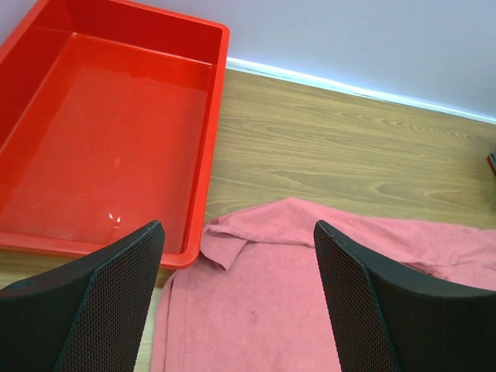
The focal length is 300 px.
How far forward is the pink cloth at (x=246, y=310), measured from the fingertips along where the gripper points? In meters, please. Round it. Around 0.04 m
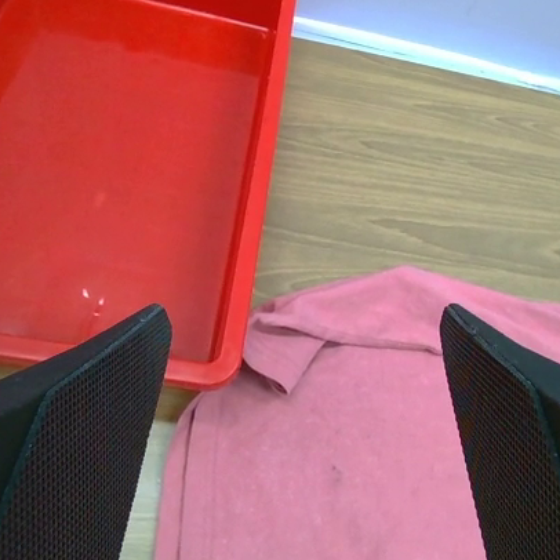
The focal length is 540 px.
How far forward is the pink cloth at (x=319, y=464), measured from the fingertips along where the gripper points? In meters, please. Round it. Around 0.04 m
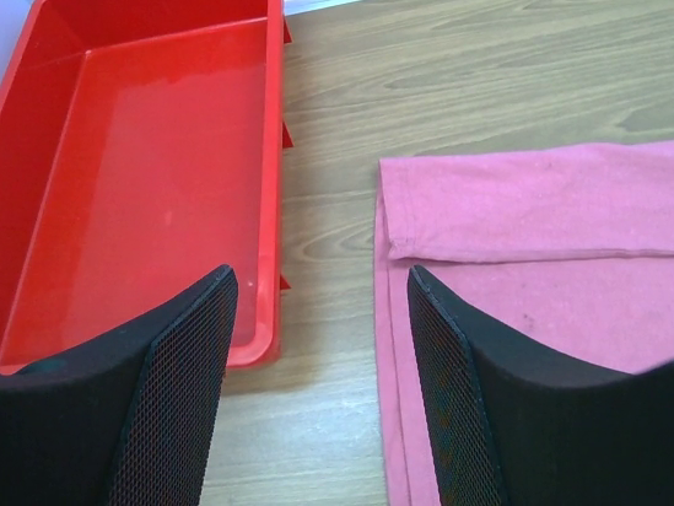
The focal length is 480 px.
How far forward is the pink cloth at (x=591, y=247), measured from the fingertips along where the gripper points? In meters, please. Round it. Around 0.14 m
